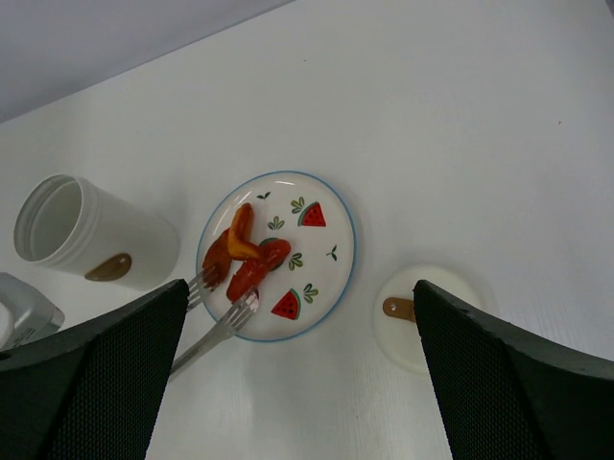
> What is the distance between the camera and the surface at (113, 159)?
0.620 meters or so.
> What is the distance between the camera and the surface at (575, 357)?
0.076 meters or so.
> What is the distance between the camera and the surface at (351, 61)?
0.503 meters or so.
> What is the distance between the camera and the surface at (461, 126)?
0.419 meters or so.
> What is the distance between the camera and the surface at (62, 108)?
0.722 meters or so.
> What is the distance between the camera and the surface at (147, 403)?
0.112 meters or so.
